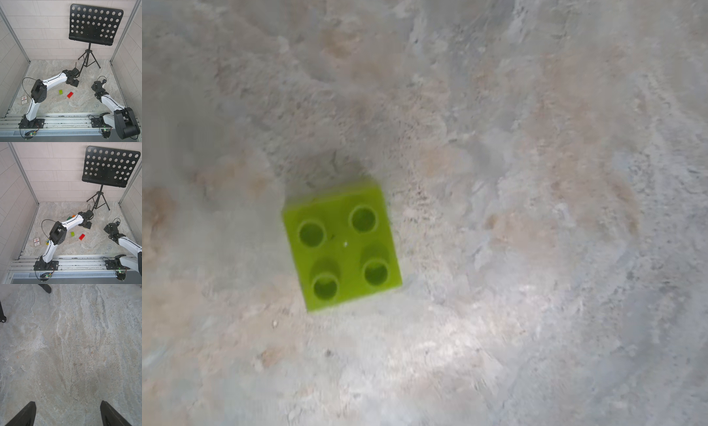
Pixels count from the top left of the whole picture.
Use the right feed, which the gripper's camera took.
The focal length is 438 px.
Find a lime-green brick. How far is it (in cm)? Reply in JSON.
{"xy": [340, 244], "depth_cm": 13.6}
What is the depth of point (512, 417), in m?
0.170
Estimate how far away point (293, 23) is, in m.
0.133
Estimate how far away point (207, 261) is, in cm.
14.5
